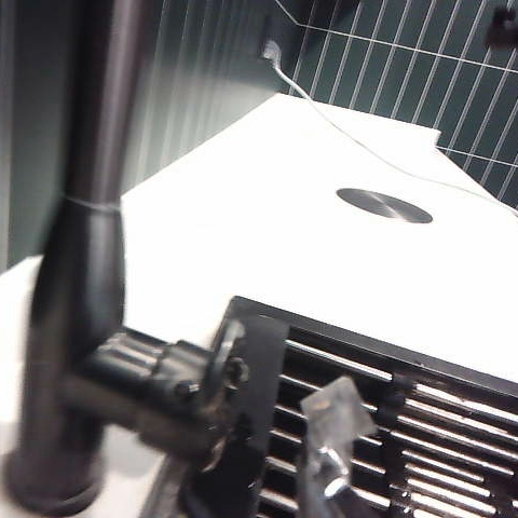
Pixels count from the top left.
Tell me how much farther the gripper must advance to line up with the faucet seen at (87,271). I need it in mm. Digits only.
85
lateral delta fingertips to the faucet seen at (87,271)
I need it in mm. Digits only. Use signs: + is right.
-27
